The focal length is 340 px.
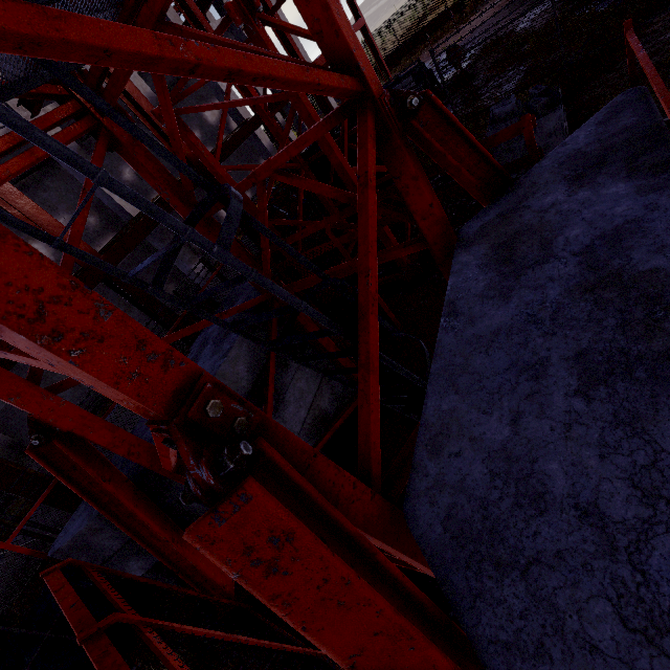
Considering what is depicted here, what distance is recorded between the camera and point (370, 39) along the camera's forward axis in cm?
1856

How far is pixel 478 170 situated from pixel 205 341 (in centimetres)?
392

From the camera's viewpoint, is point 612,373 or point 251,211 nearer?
point 612,373

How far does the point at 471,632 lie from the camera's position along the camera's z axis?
1.18m

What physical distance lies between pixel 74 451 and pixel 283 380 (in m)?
2.36

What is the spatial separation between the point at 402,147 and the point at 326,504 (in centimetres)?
237

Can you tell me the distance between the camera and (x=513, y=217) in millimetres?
2486

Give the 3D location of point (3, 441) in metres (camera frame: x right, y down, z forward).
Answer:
(-8.35, 2.68, 8.45)

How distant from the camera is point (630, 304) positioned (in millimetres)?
1574

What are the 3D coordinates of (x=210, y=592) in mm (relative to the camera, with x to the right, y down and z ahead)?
(-1533, 3177, 4141)

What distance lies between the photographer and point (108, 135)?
3.15 m

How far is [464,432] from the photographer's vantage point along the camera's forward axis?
1656 millimetres

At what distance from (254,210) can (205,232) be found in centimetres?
347

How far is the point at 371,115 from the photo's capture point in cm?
221

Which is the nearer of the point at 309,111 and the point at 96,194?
the point at 309,111

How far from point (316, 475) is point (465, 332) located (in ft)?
4.17

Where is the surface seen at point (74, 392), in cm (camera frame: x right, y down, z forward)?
(-999, 219, 1286)

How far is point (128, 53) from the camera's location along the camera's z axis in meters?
1.07

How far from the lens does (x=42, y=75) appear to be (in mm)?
2240

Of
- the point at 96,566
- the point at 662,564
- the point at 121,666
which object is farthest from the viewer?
the point at 96,566

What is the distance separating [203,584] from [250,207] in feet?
20.7

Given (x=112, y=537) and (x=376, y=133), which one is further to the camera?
(x=112, y=537)

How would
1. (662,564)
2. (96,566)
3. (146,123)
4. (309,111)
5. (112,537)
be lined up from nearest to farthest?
(662,564), (96,566), (112,537), (309,111), (146,123)
